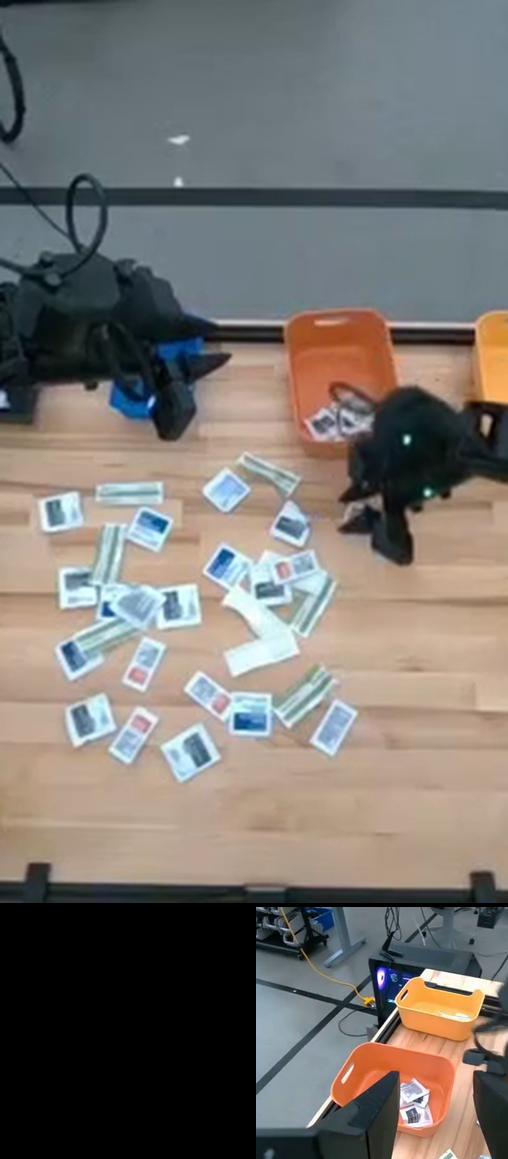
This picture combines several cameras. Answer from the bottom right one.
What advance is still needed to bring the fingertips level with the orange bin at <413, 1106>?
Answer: 29.2 cm
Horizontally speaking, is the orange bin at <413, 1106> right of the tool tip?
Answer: no
